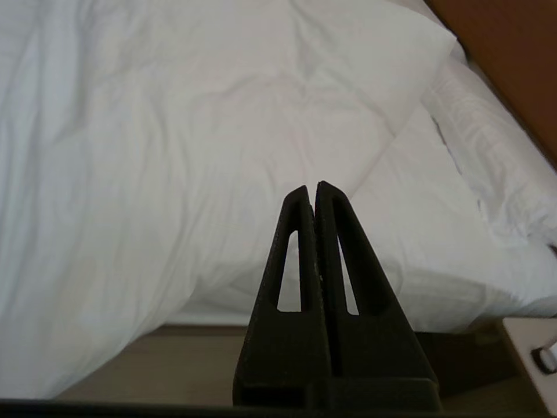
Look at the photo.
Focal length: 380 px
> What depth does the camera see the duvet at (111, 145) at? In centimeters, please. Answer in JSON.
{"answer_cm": 37.0}
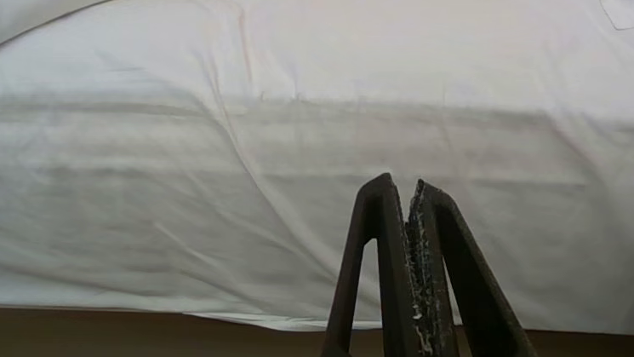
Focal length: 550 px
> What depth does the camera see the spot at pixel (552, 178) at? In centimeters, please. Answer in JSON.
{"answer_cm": 38.8}
